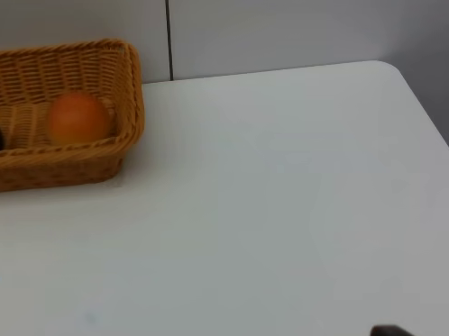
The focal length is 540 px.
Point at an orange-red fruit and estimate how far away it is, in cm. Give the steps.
Pixel: (79, 119)
Opposite edges: (48, 121), (108, 113)
Span in the image = √((108 − 48)² + (121 − 113)²) = 61 px
Physical span ≈ 6.2 cm
Distance = focal length × physical span / span in the image = 540 × 6.2 / 61 = 54.9 cm
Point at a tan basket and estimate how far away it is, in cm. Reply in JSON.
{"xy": [14, 85], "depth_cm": 63.0}
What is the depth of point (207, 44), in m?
0.65
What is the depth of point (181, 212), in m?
0.52
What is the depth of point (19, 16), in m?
0.60
